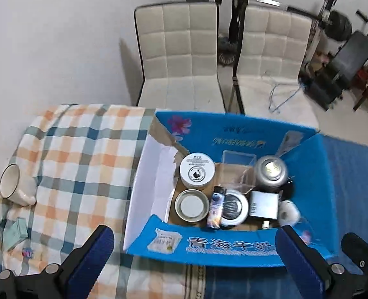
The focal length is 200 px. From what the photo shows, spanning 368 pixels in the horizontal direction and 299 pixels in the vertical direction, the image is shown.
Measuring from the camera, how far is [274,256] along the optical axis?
0.816 feet

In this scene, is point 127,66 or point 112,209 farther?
point 127,66

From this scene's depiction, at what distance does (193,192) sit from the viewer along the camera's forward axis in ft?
1.22

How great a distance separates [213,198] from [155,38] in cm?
86.0

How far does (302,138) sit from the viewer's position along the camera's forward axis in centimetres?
35.3

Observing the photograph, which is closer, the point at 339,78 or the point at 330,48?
the point at 339,78

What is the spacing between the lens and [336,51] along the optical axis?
5.153ft

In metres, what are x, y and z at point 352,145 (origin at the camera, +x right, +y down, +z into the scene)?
(0.509, -0.029, 0.438)

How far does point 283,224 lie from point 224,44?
5.706 feet

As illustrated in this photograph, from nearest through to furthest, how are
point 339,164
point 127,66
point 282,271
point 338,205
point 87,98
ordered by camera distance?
1. point 282,271
2. point 338,205
3. point 339,164
4. point 87,98
5. point 127,66

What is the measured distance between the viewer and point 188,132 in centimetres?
38.8

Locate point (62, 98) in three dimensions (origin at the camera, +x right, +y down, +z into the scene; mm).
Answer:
(-460, -205, 624)

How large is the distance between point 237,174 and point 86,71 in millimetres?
751

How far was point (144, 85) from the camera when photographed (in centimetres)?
103.1

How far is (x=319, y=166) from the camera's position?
0.31 m

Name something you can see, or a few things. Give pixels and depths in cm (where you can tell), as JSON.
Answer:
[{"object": "white cream jar", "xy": [196, 170], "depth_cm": 37.8}, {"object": "small green card", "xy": [16, 232]}, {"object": "lighter", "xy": [215, 207], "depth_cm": 34.2}, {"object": "white mug", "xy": [14, 186]}, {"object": "blue cardboard box", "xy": [224, 249], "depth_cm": 27.7}, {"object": "black round tin", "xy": [233, 207], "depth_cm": 35.3}]

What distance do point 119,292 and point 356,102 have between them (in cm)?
252.7

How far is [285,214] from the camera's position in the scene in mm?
324
